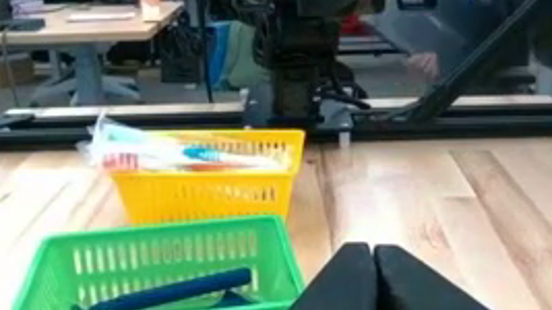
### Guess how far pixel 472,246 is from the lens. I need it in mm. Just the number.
511

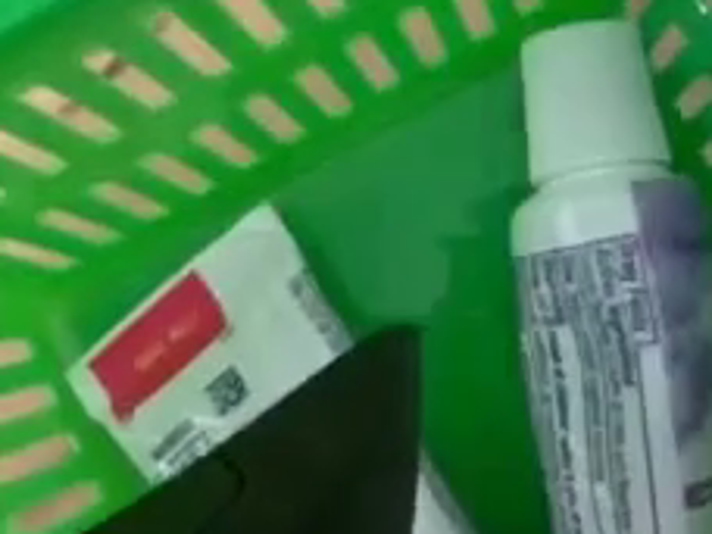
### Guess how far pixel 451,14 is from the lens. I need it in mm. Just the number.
118

